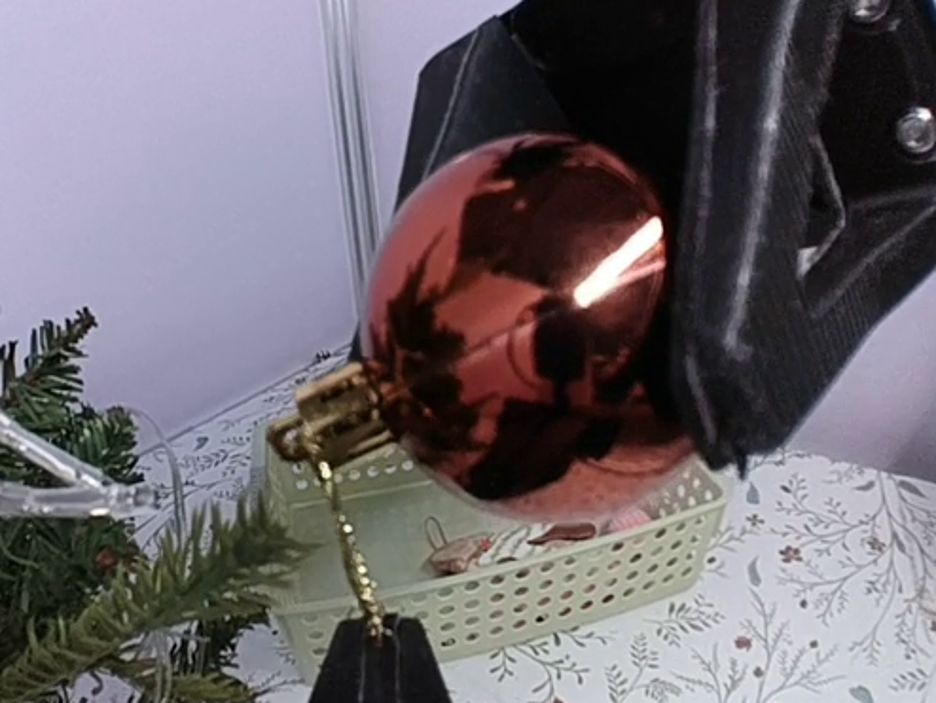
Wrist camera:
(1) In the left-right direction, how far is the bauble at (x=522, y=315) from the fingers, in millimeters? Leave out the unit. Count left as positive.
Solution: -14
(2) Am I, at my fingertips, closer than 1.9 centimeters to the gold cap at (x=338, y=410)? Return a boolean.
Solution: False
